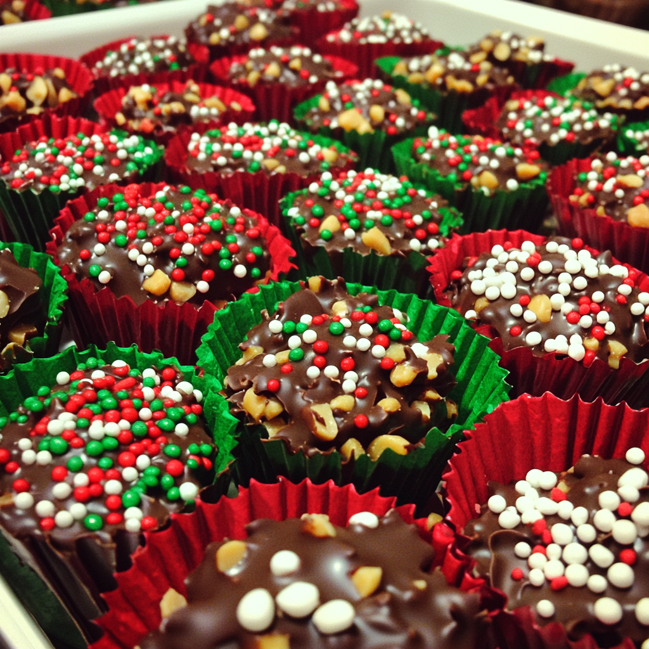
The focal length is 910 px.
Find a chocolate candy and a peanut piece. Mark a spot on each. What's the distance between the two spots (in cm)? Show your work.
Chocolate candy: pixel (341, 374), depth: about 13.5 cm
Peanut piece: pixel (322, 422), depth: about 12.9 cm
Difference in the image plane: about 0.7 cm
Depth difference = 13.5 - 12.9 = 0.6 cm
Total distance = sqrt(difference in the image plane^2 + depth difference^2) = sqrt(0.7^2 + 0.6^2) = 0.9 cm
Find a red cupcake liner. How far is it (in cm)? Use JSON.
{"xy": [149, 315], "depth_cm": 15.1}
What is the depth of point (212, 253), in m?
0.157
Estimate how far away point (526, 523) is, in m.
0.124
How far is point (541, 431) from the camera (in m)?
0.136
